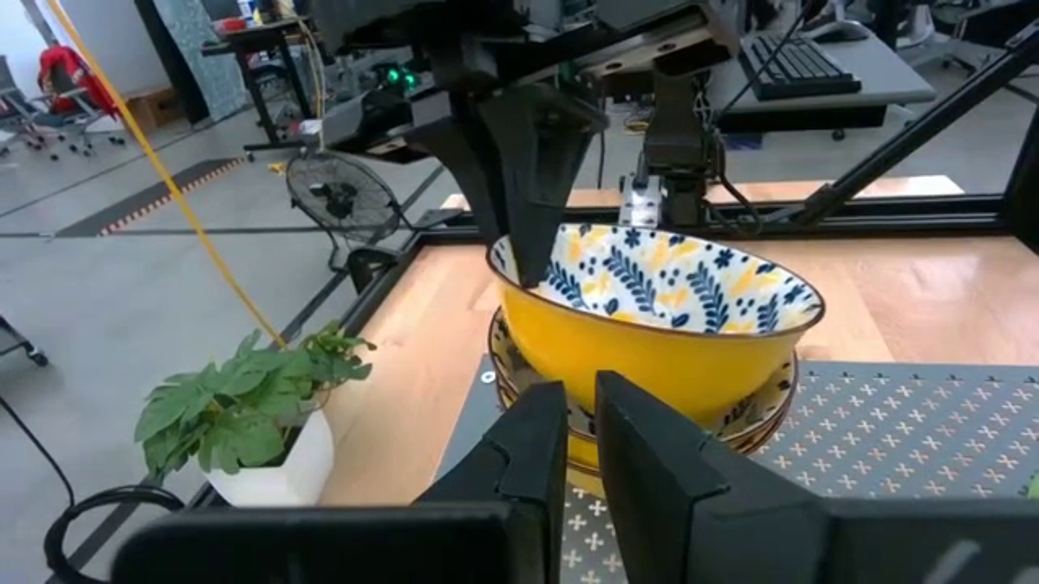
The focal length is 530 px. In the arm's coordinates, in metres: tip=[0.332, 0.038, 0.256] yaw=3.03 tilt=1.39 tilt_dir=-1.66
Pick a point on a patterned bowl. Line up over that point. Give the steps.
Patterned bowl: pixel (658, 307)
Spot straight below the gripper: below the image
Error right in the image: about 0.046 m
Error up in the image: about 0.131 m
Image right, in the arm's axes = (cos(yaw), sin(yaw)) = (cos(3.03), sin(3.03)) = (-0.994, 0.111)
Image up, in the arm's axes = (-sin(yaw), cos(yaw)) = (-0.111, -0.994)
Move = error right * image right + error up * image up = 0.046 * (-0.994, 0.111) + 0.131 * (-0.111, -0.994) = (-0.060, -0.125) m
Target = tip + move = (0.332, 0.038) + (-0.060, -0.125) = (0.272, -0.087) m
Length of the move = sqrt((-0.060)^2 + (-0.125)^2) = 0.139 m
Lined up to begin with (within 0.02 m)? 0.139 >= 0.02, so no
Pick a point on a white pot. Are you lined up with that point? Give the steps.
White pot: pixel (286, 485)
Spot straight below the gripper: below the image
Error right in the image: about -0.208 m
Error up in the image: about 0.168 m
Image right, in the arm's axes = (cos(yaw), sin(yaw)) = (cos(3.03), sin(3.03)) = (-0.994, 0.111)
Image up, in the arm's axes = (-sin(yaw), cos(yaw)) = (-0.111, -0.994)
Move = error right * image right + error up * image up = -0.208 * (-0.994, 0.111) + 0.168 * (-0.111, -0.994) = (0.188, -0.190) m
Target = tip + move = (0.332, 0.038) + (0.188, -0.190) = (0.520, -0.152) m
Length of the move = sqrt(0.188^2 + (-0.190)^2) = 0.267 m
Lined up (within 0.02 m)? 0.267 >= 0.02, so no
